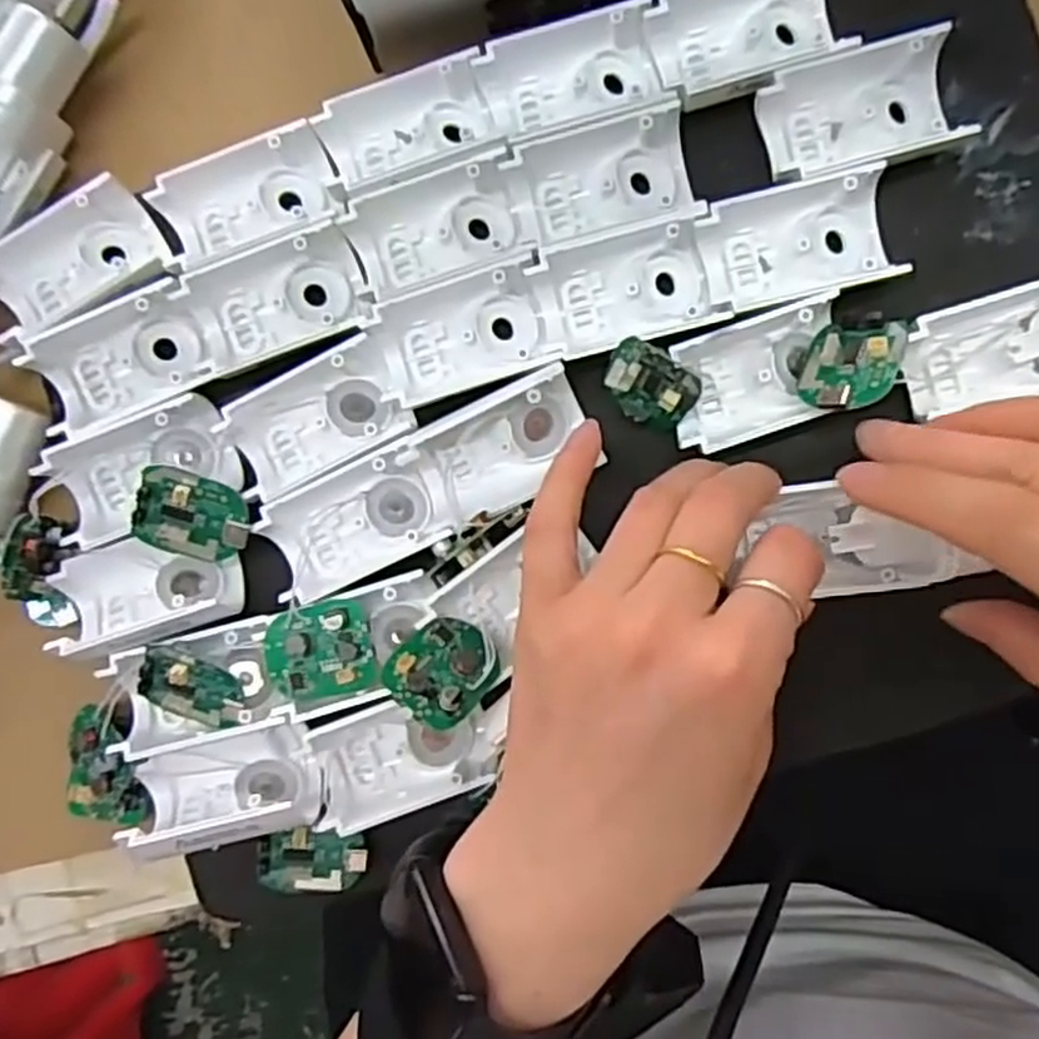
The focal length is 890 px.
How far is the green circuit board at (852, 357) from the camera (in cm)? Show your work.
Opposite edges: (799, 363), (902, 363)
True size ≈ 3.0 cm
Apparent size = 902 - 799 = 103 px
Depth = focal length · true size / apparent size = 890 · 3.0 / 103 = 25.9 cm
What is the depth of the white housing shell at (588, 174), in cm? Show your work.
Opposite edges: (520, 203), (684, 158)
True size ≈ 5.4 cm
Apparent size = √((684 - 520)² + (203 - 158)²) = 170 px
Depth = focal length · true size / apparent size = 890 · 5.4 / 170 = 28.3 cm
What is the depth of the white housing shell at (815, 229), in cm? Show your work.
Opposite edges: (702, 264), (877, 220)
True size ≈ 5.6 cm
Apparent size = √((877 - 702)² + (264 - 220)²) = 180 px
Depth = focal length · true size / apparent size = 890 · 5.6 / 180 = 27.7 cm
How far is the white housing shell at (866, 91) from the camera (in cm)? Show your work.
Opposite edges: (774, 180), (977, 125)
True size ≈ 6.5 cm
Apparent size = √((977 - 774)² + (180 - 125)²) = 210 px
Depth = focal length · true size / apparent size = 890 · 6.5 / 210 = 27.5 cm
